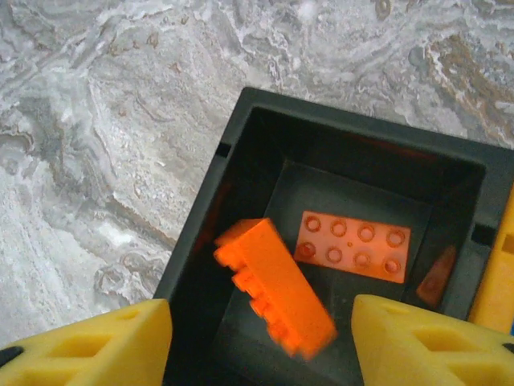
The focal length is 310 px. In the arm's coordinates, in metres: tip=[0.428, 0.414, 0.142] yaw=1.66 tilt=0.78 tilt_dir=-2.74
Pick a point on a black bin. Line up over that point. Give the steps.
Black bin: at (353, 153)
Going straight down, the gripper lands at: (298, 302)
Gap right in the picture: about 0.032 m
Gap up in the picture: about 0.070 m
Picture right, in the arm's axes = (cos(yaw), sin(yaw)) = (cos(1.66), sin(1.66)) = (-0.089, 0.996)
Picture up, in the arm's axes = (-sin(yaw), cos(yaw)) = (-0.996, -0.089)
Move = gap right * picture right + gap up * picture up = 0.032 * (-0.089, 0.996) + 0.070 * (-0.996, -0.089) = (-0.073, 0.026) m
Goal = tip + move = (0.428, 0.414) + (-0.073, 0.026) = (0.355, 0.440) m
Distance to move = sqrt((-0.073)^2 + 0.026^2) = 0.077 m
Lined up already (within 0.02 m)? 0.077 >= 0.02, so no
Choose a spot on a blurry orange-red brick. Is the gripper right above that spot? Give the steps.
Blurry orange-red brick: at (277, 294)
Going straight down, the gripper lands at: (298, 302)
Gap right in the picture: about -0.009 m
Gap up in the picture: about 0.003 m
Picture right, in the arm's axes = (cos(yaw), sin(yaw)) = (cos(1.66), sin(1.66)) = (-0.089, 0.996)
Picture up, in the arm's axes = (-sin(yaw), cos(yaw)) = (-0.996, -0.089)
Move = gap right * picture right + gap up * picture up = -0.009 * (-0.089, 0.996) + 0.003 * (-0.996, -0.089) = (-0.002, -0.009) m
Goal = tip + move = (0.428, 0.414) + (-0.002, -0.009) = (0.426, 0.405) m
Distance to move = sqrt((-0.002)^2 + (-0.009)^2) = 0.009 m
Lined up (within 0.02 m)? 0.009 < 0.02, so yes
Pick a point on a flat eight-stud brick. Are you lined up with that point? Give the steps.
Flat eight-stud brick: at (352, 245)
Going straight down, the gripper lands at: (298, 302)
Gap right in the picture: about 0.027 m
Gap up in the picture: about 0.030 m
Picture right, in the arm's axes = (cos(yaw), sin(yaw)) = (cos(1.66), sin(1.66)) = (-0.089, 0.996)
Picture up, in the arm's axes = (-sin(yaw), cos(yaw)) = (-0.996, -0.089)
Move = gap right * picture right + gap up * picture up = 0.027 * (-0.089, 0.996) + 0.030 * (-0.996, -0.089) = (-0.032, 0.024) m
Goal = tip + move = (0.428, 0.414) + (-0.032, 0.024) = (0.396, 0.438) m
Distance to move = sqrt((-0.032)^2 + 0.024^2) = 0.040 m
Lined up (within 0.02 m)? 0.040 >= 0.02, so no
